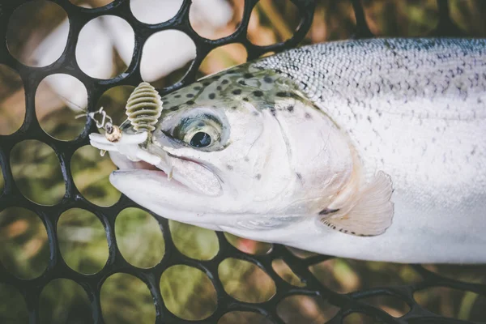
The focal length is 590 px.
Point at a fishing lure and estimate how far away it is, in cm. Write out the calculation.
Position in the image: (135, 121)
Endpoints: (103, 155), (156, 91)
Apparent size = √((156 - 103)² + (155 - 91)²) = 83 px
Actual size ≈ 4.0 cm
Depth = focal length · actual size / apparent size = 590 · 4.0 / 83 = 28.4 cm
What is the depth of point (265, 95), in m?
0.317
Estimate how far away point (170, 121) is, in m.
0.302
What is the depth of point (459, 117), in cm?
33.3
